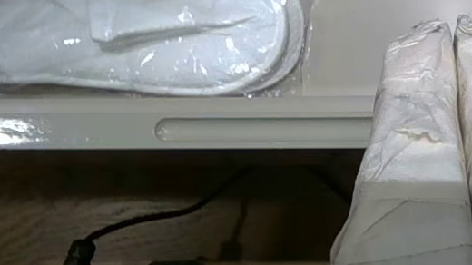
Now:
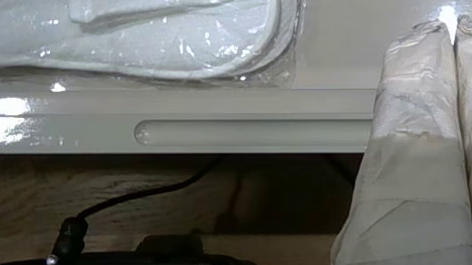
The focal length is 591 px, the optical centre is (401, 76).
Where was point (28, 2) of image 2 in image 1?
[52, 23]
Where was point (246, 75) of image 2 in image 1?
[255, 93]
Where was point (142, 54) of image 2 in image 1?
[158, 72]
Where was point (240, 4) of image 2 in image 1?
[250, 25]
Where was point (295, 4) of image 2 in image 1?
[302, 26]
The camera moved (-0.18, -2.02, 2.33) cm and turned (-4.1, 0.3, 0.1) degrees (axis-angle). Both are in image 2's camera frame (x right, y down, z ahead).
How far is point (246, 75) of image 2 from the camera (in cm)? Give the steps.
Match in image 1: (255, 93)
Lens distortion: small
Without the rotation = (255, 93) rotated by (4.1, -0.3, -0.1) degrees = (252, 51)
Parallax in y = 51 - 75 = -24 px
Pixels from centre = 51 - 76 = -25 px
Depth = (focal length · move down - pixels from centre · move ahead) / parallax = (591 · (-2.02) - (-25) · 2.33) / (-24) = (-1193.82 - (-58.25)) / (-24) = -1135.57 / (-24) = 47.3 cm
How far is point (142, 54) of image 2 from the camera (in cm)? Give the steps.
Match in image 1: (158, 72)
Lens distortion: small
Without the rotation = (158, 72) rotated by (4.1, -0.3, -0.1) degrees = (154, 30)
Parallax in y = 30 - 54 = -24 px
Pixels from centre = 30 - 76 = -46 px
Depth = (focal length · move down - pixels from centre · move ahead) / parallax = (591 · (-2.02) - (-46) · 2.33) / (-24) = (-1193.82 - (-107.18)) / (-24) = -1086.64 / (-24) = 45.3 cm
